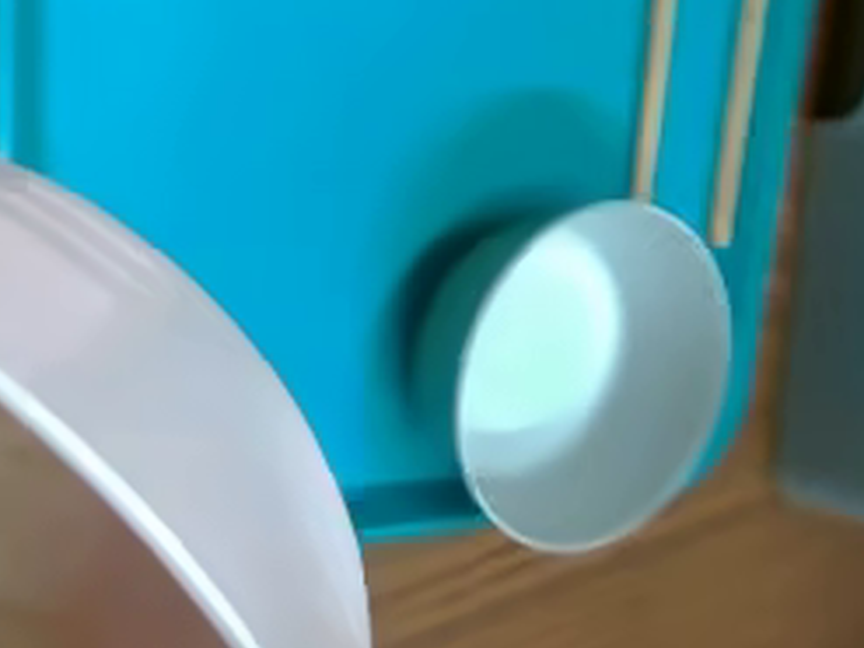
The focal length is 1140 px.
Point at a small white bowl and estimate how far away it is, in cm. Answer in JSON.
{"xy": [578, 348], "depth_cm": 43.1}
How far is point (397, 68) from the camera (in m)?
0.365
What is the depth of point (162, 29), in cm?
32.4
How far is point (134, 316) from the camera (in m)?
0.100
